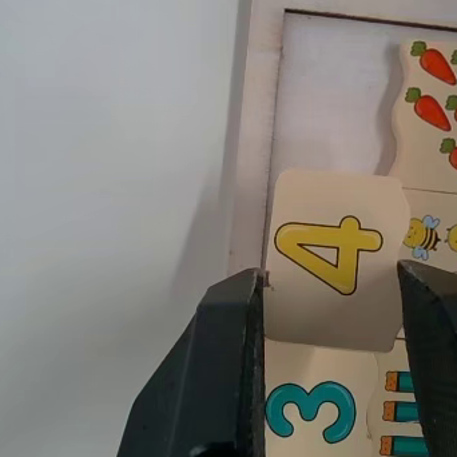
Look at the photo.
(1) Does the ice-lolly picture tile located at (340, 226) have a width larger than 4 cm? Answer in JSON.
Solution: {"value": false}
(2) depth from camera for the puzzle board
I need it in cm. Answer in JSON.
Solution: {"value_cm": 12.7}
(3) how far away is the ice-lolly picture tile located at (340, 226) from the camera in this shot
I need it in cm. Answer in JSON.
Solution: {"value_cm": 10.2}
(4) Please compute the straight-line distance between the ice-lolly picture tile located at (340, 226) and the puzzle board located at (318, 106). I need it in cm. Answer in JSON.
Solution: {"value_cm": 3.8}
